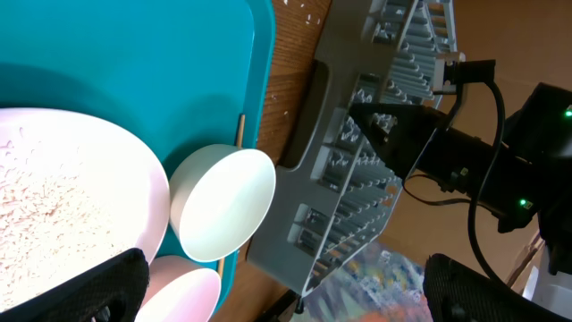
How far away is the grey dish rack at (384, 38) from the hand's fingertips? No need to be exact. about 32 cm
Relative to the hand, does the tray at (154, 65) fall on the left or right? left
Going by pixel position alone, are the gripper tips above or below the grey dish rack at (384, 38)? below
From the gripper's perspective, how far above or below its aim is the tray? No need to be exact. up 4 cm
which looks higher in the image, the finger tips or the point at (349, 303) the finger tips
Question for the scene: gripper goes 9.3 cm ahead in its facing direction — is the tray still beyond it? yes
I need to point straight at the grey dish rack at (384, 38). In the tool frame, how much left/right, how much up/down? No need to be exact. right 11 cm; up 5 cm
